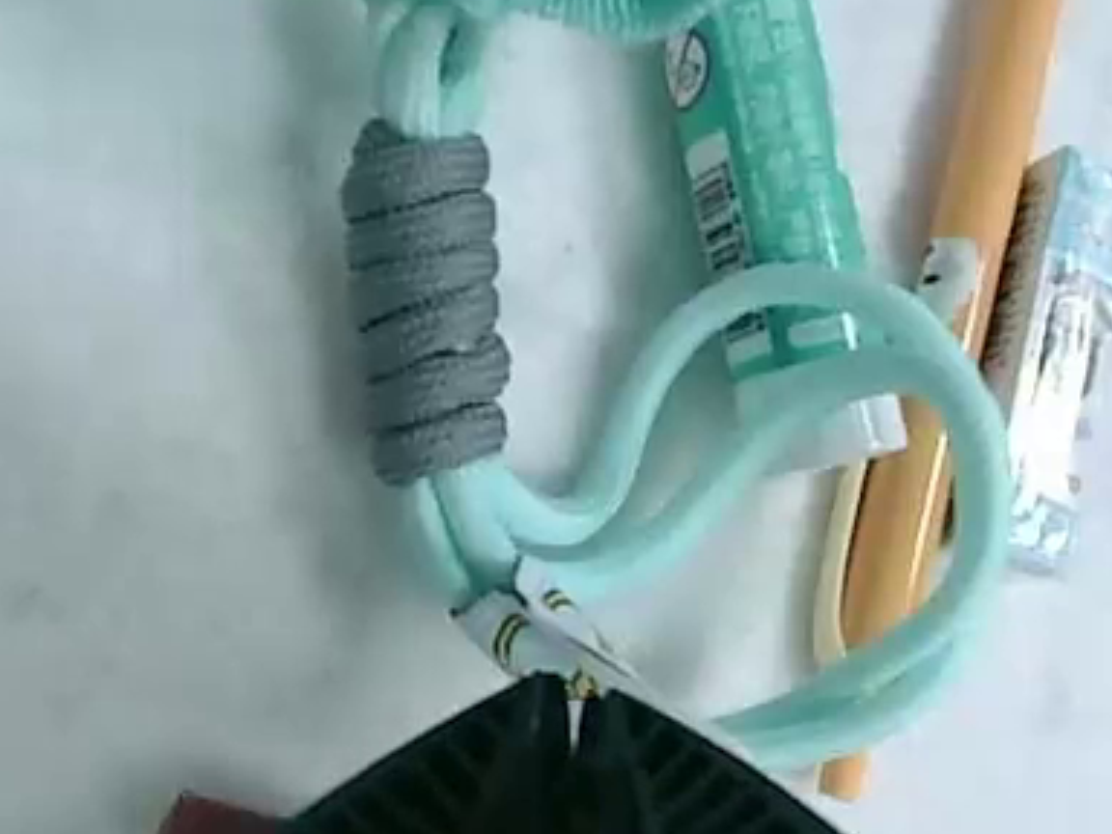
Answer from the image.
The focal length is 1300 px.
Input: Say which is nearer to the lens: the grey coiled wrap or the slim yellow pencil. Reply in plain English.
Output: Of the grey coiled wrap and the slim yellow pencil, the camera is closer to the grey coiled wrap.
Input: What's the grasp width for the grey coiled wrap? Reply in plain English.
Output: A gripper closing on the grey coiled wrap needs an opening of about 1.5 cm.
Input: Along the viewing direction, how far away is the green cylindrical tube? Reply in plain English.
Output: Along the camera's viewing axis, the green cylindrical tube is 14.9 cm out.
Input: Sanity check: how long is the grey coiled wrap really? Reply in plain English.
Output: The longest visible dimension of the grey coiled wrap is 3.3 cm.
